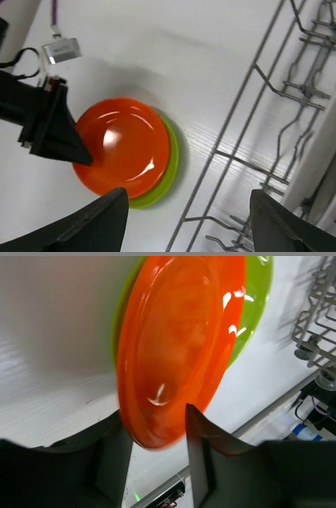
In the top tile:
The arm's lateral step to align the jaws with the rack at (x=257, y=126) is 3.1 inches to the right.
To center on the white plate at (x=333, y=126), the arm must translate right.
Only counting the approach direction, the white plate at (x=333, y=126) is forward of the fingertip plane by 3.2 inches.
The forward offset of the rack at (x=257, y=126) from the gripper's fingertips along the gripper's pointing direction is 8.5 inches.
